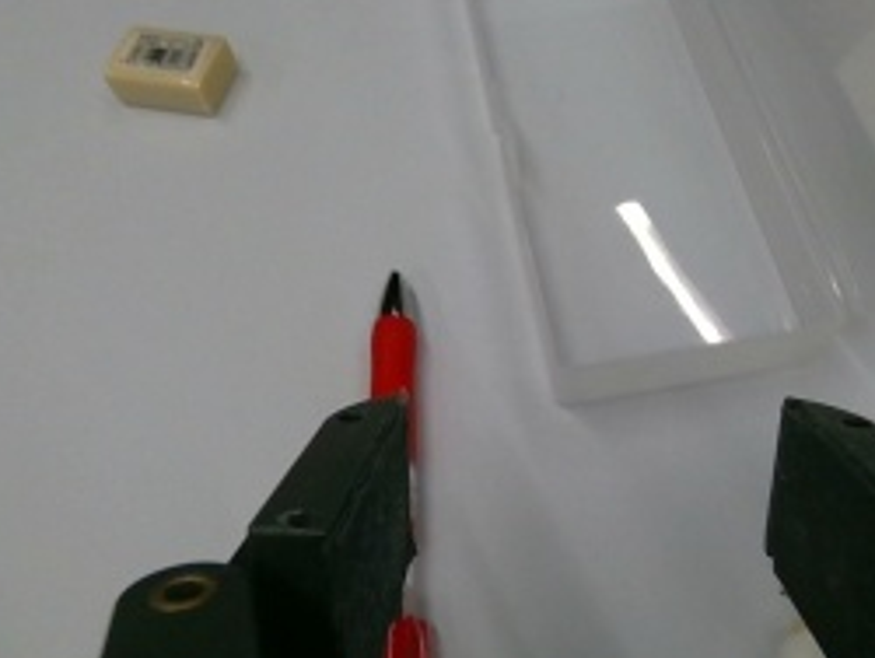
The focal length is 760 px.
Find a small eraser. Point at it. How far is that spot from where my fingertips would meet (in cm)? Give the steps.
Where the fingertips would meet: pixel (577, 439), depth ~ 11.2 cm
Small eraser: pixel (169, 71), depth ~ 23.0 cm
Forward = object depth - fingertip depth = 23.0 - 11.2 = 11.8 cm
Right of the fingertips ~ -11.5 cm
Down from the fingertips ~ -10.5 cm
Distance = sqrt(forward**2 + right**2 + down**2) = sqrt(11.8**2 + (-11.5)**2 + (-10.5)**2) = 19.5 cm
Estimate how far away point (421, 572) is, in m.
0.172
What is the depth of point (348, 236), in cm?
21.6
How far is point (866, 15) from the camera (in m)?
0.180
